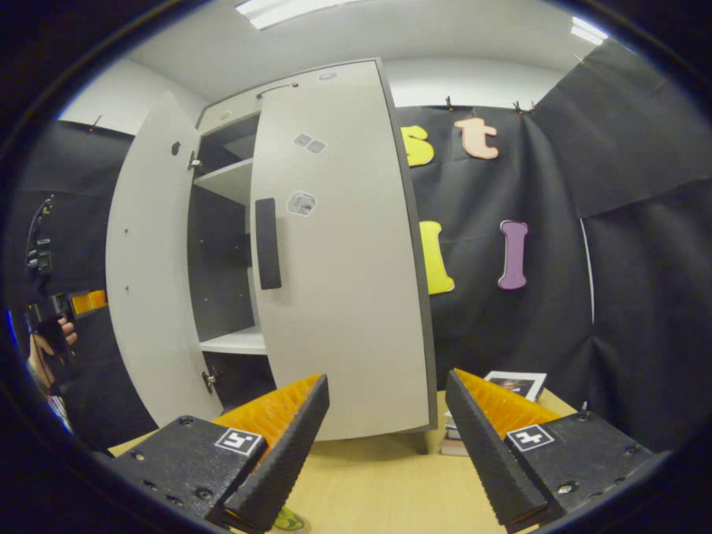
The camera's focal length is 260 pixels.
Query: Could you estimate how far the point at (287, 271) is from the camera?
a: 0.376 m
b: 0.247 m
Result: a: 0.376 m
Query: Which lies at the greater depth: the point at (188, 243) or the point at (496, 233)?
a: the point at (496, 233)
b: the point at (188, 243)
Result: a: the point at (496, 233)
Query: what depth is the point at (474, 225) at
a: 1.320 m
b: 0.522 m
c: 0.830 m
Result: c: 0.830 m
Query: Where along the depth axis is the point at (472, 313), counting from the camera?
a: 0.186 m
b: 0.393 m
c: 0.829 m
Result: c: 0.829 m
Query: The point at (558, 358): more than 0.3 m from the lens or not?
a: No
b: Yes
Result: b: Yes
